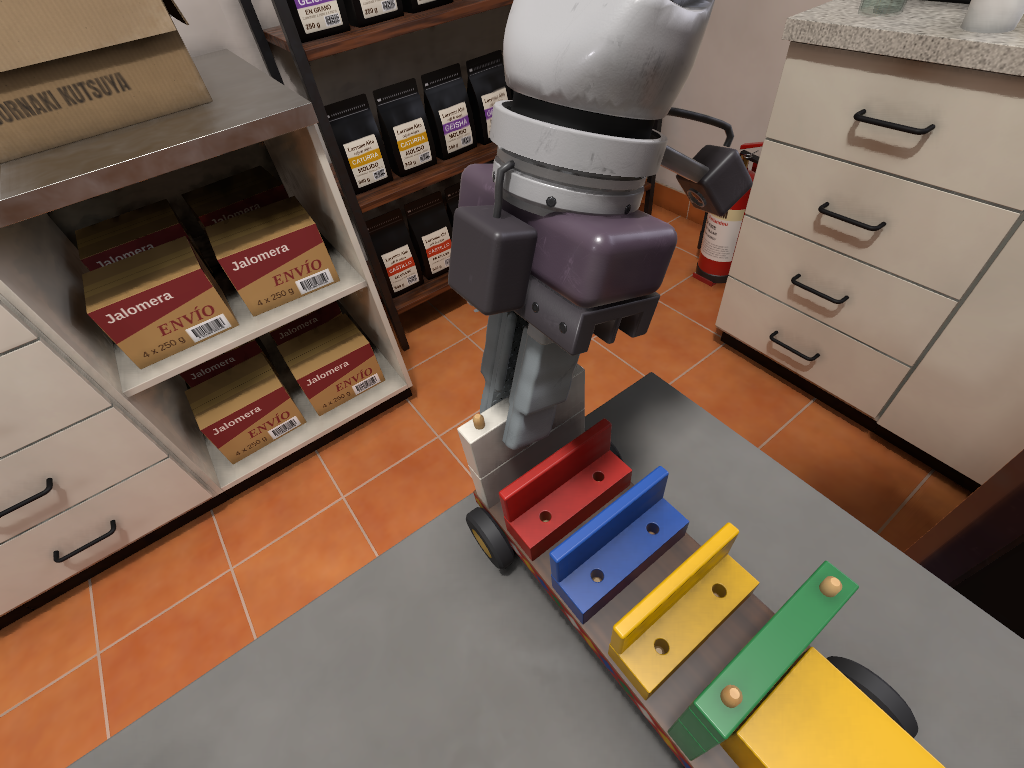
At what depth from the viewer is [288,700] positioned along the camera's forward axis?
0.286 meters

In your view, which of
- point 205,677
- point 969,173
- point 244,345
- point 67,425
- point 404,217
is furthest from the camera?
point 404,217

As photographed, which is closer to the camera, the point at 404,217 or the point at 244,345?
the point at 244,345

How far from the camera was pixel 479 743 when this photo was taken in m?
0.263

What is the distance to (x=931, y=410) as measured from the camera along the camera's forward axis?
1106 mm

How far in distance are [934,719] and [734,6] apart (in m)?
1.990

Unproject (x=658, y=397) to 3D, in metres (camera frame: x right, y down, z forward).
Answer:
(0.123, 0.011, 0.410)

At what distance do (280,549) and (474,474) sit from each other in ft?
3.983

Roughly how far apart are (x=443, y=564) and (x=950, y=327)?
3.846 feet

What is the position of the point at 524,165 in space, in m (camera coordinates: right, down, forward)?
(0.005, -0.081, 0.181)

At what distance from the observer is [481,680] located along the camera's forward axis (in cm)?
28.3

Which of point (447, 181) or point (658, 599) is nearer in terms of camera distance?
point (658, 599)

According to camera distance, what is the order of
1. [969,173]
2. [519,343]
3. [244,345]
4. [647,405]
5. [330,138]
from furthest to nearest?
1. [244,345]
2. [330,138]
3. [969,173]
4. [647,405]
5. [519,343]

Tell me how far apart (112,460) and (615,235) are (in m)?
1.301

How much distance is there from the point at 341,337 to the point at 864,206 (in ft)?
4.324

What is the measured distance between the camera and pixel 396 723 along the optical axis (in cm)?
27.3

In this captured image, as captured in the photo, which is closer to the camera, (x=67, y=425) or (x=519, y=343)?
(x=519, y=343)

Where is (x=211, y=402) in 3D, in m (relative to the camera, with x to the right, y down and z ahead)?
(-0.800, 0.049, 1.299)

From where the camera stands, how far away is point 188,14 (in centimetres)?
120.7

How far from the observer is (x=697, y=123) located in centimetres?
189.1

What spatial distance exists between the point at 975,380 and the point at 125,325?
5.763 ft

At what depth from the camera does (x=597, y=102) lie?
16.2cm

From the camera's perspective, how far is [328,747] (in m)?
0.269
